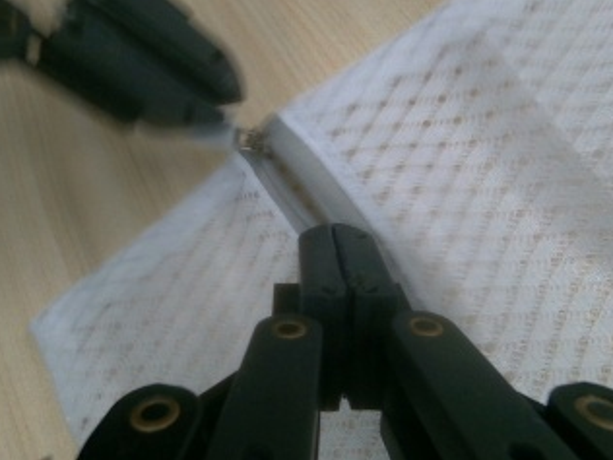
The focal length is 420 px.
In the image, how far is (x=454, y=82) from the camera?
0.117m

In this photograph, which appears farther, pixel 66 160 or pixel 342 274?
pixel 66 160

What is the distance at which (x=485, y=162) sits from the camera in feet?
0.365

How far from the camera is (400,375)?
0.201 ft

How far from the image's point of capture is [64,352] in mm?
124

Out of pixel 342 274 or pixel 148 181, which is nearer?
pixel 342 274

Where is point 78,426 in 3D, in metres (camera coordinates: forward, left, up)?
(0.118, 0.065, -0.056)

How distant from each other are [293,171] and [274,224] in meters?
0.016

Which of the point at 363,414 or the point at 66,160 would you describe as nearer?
the point at 363,414

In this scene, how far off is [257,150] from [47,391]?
9.5 cm

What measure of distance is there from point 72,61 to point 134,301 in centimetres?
7.0

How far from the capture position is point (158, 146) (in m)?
0.135

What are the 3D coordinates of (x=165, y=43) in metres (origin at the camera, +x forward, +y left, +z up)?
(0.091, 0.031, 0.041)

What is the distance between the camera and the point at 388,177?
11.5cm

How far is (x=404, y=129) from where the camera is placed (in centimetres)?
11.8

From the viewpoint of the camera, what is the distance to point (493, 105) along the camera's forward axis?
11.4 centimetres

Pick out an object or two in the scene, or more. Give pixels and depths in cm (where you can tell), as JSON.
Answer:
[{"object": "slider", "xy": [249, 140], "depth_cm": 12.6}, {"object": "zipper band", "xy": [291, 181]}]

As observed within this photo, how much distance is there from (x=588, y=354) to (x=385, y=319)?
0.060 m
